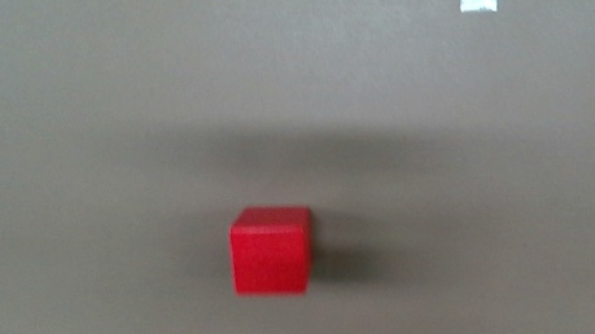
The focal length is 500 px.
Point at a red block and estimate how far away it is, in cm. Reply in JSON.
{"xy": [268, 237], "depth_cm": 31.8}
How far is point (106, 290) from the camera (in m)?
0.384
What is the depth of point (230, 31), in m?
0.334
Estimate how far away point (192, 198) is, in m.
0.365
